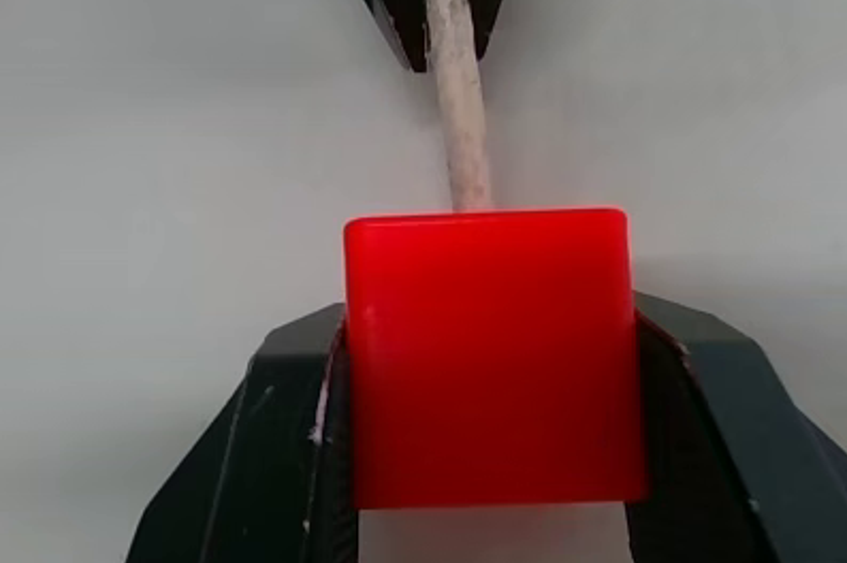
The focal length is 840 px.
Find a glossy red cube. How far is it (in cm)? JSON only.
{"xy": [491, 361], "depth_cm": 8.0}
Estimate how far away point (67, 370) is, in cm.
10.4
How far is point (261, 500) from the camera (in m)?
0.063
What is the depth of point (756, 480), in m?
0.061
